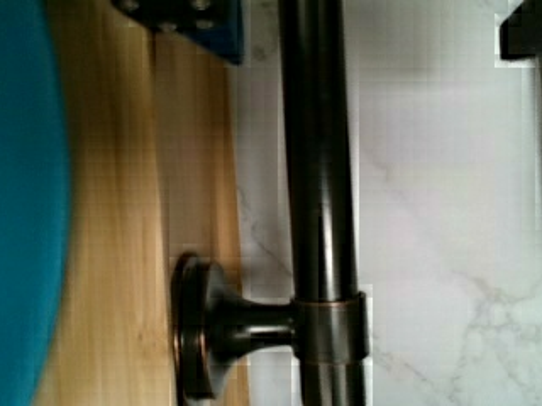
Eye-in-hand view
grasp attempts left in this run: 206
Input: Measure the straight-line distance from the point at (126, 342) to the point at (317, 170). Report lengths in cm.
Output: 7.7 cm.
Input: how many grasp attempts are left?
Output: 206 grasp attempts
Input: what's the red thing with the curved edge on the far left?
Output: It's blue, not red; can't tell what it is.
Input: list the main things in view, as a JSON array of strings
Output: ["dark metal bar", "round-based mounting bracket", "light wood", "blue curved object", "dark blue piece with screws", "white marble-look surface", "black object at top right"]
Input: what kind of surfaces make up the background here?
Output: A pale marble-look surface with grey veins, next to light-coloured wood.
Input: how much farther is the point at (185, 247) compared to the point at (83, 132)
Report lengths in cm.
Output: 4.6 cm.
